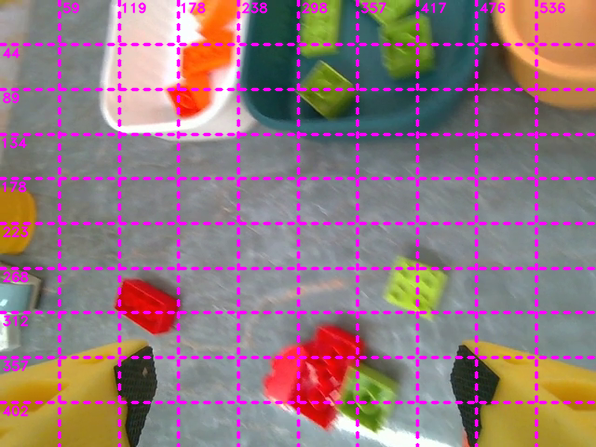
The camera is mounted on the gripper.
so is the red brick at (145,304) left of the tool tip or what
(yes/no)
Yes.
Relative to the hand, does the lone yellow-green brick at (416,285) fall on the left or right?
Right.
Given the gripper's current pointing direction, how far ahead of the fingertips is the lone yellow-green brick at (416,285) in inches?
~5.1 inches.
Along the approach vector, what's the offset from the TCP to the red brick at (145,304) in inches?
~8.2 inches.
